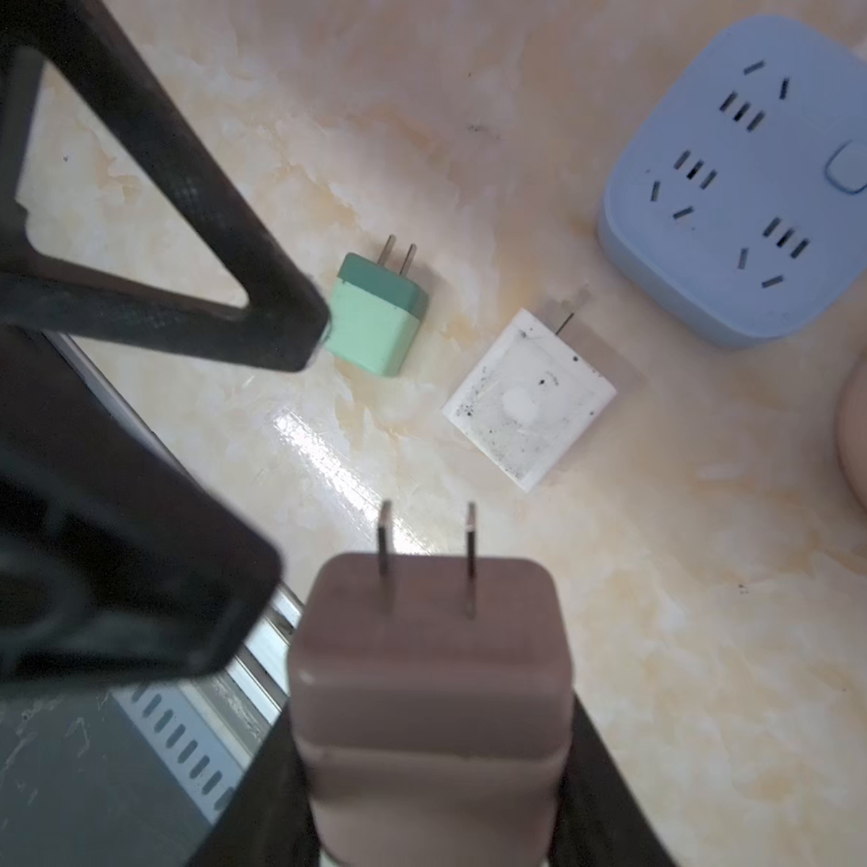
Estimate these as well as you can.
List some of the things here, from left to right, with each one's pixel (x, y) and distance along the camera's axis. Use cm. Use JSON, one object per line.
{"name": "green charger plug", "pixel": [377, 312], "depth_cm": 22.8}
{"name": "white charger plug", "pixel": [531, 396], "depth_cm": 20.7}

